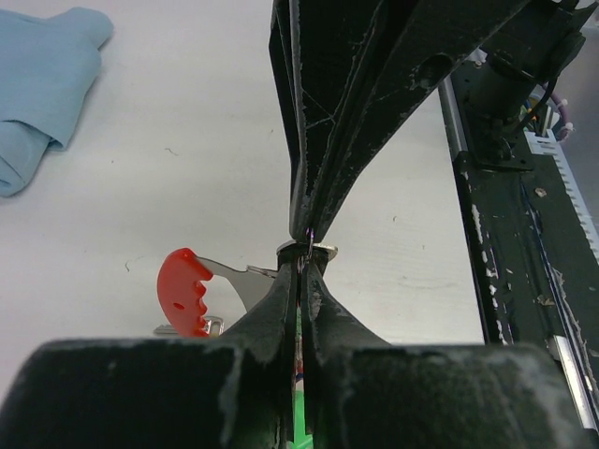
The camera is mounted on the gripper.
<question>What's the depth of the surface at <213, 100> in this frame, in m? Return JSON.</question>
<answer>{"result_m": 0.430}</answer>
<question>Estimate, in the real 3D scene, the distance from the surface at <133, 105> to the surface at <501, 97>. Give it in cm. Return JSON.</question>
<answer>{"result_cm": 41.9}</answer>
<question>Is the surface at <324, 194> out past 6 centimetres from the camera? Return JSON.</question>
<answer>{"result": true}</answer>
